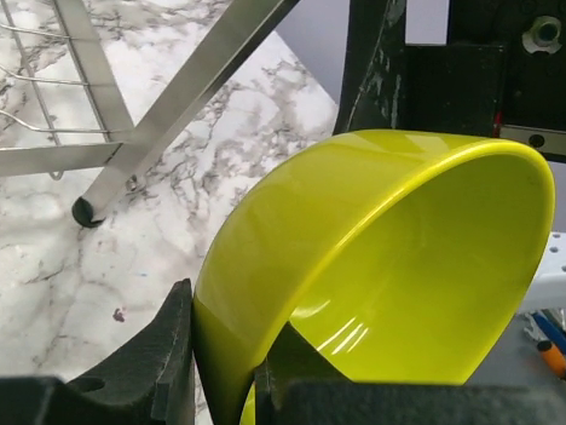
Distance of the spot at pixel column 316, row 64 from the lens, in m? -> 0.670 m
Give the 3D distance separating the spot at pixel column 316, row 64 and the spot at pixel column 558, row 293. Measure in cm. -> 42.9 cm
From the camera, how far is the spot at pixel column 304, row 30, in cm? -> 65.1 cm
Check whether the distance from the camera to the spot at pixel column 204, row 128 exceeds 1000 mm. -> No
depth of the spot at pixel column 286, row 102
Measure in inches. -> 22.8 in
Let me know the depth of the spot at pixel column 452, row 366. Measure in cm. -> 16.4 cm
